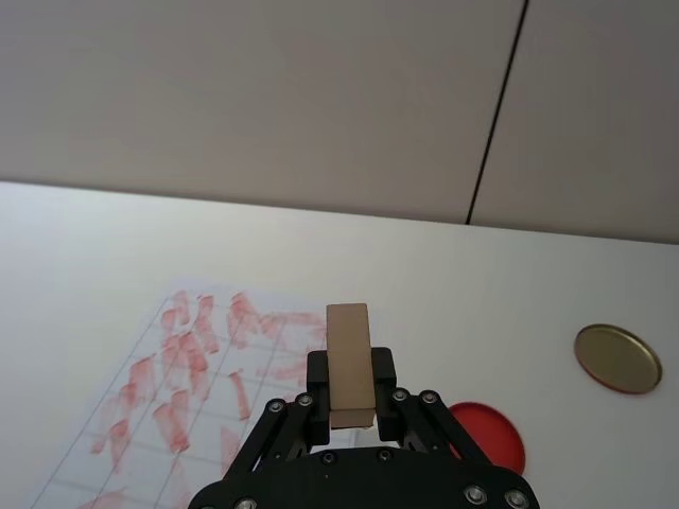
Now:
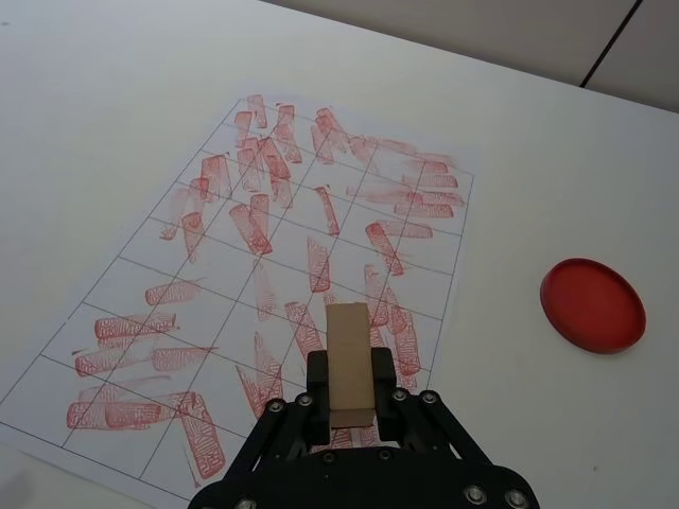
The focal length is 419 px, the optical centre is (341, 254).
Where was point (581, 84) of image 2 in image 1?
[466, 220]
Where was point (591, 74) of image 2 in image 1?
[472, 209]
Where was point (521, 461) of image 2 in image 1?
out of view
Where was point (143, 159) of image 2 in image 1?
[80, 375]
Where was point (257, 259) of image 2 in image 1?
[175, 458]
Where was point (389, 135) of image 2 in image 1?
[296, 308]
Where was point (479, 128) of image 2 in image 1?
[375, 285]
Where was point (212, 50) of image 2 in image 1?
[144, 255]
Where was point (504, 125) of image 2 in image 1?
[398, 277]
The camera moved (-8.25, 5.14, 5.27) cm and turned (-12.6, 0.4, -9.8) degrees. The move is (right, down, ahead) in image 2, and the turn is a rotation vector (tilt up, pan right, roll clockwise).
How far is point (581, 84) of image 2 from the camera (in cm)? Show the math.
Same point in image 1: (466, 220)
Lens distortion: small
With the camera's turn undone = (466, 220) rotated by (12.6, -0.4, 9.8) degrees = (480, 147)
Parallax in x = 480 - 581 = -101 px
Pixels from centre = 480 - 341 = 139 px
Depth = (focal length * move right - pixels from centre * move ahead) / parallax = (419 * (-8.25) - 139 * 5.27) / (-101) = (-3456.75 - 732.53) / (-101) = -4189.28 / (-101) = 41.5 cm
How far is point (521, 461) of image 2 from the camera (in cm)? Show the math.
Same point in image 1: out of view, so can't triangulate
Depth ~ 21.6 cm
